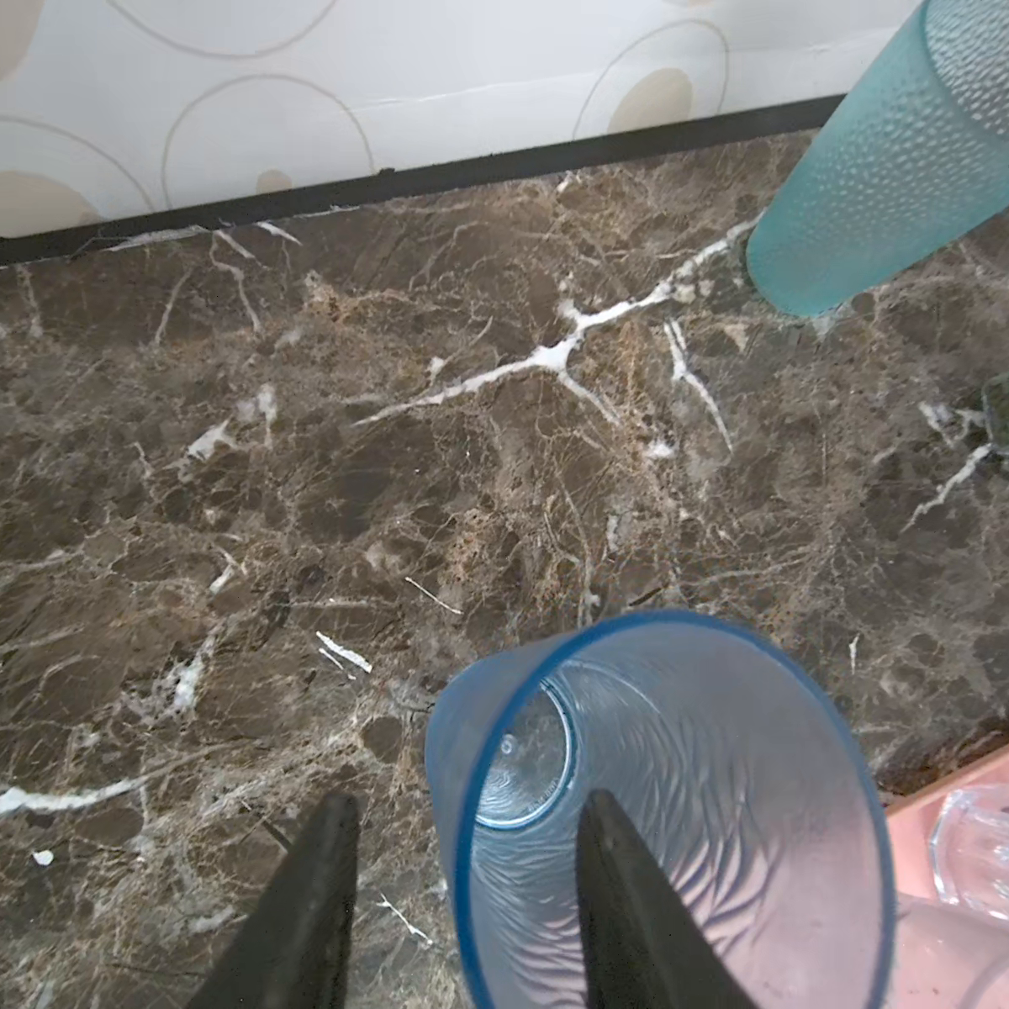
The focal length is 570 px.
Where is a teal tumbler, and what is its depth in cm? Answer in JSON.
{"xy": [1003, 92], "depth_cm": 22.7}
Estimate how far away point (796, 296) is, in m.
0.296
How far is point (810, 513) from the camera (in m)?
0.281
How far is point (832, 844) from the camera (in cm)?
11.0
